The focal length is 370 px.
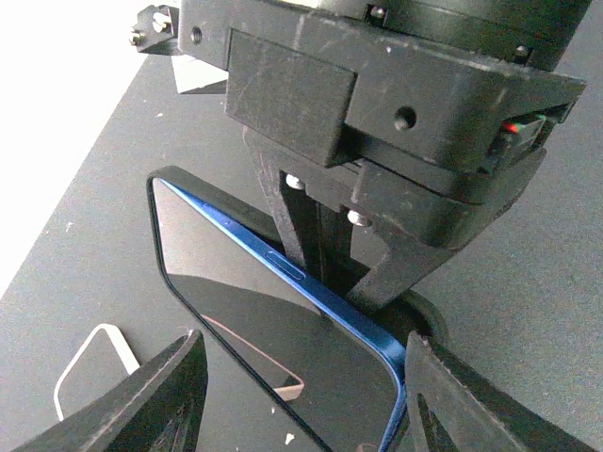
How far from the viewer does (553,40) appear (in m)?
0.065

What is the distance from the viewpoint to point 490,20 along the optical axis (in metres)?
0.061

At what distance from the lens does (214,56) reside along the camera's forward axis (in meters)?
0.066

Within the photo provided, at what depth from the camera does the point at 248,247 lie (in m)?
0.124

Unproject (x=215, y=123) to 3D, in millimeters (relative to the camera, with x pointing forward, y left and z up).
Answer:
(362, 85, 103)

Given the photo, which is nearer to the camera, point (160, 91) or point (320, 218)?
point (320, 218)

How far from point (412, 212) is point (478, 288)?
0.140 meters

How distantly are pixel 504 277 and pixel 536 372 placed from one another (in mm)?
42

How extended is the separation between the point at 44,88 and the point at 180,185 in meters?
0.445

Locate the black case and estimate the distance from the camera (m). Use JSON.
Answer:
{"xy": [165, 178], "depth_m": 0.155}

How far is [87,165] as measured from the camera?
498mm

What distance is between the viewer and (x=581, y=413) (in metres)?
0.139

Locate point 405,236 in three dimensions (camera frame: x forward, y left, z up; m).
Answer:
(0.080, -0.022, -0.002)

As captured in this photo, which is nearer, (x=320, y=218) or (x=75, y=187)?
(x=320, y=218)

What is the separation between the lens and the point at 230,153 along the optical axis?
0.327m

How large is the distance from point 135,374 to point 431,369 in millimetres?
59

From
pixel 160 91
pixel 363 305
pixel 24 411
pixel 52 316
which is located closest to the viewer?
pixel 363 305

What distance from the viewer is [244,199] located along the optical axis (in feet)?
0.960
